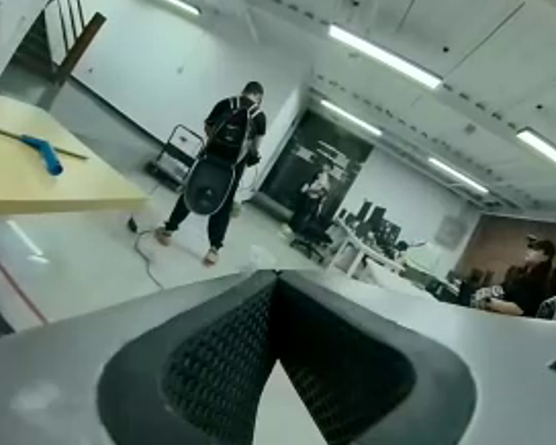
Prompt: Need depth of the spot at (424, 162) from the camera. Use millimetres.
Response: It's 5391 mm away.

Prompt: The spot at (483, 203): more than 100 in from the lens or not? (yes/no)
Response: yes

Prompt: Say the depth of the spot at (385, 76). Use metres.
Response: Its depth is about 3.829 m.

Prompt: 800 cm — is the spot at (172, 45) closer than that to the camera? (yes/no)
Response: yes

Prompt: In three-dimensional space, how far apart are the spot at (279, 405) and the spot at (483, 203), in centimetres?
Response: ~569.0 cm

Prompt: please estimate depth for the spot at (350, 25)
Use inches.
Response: Around 119.5 in.

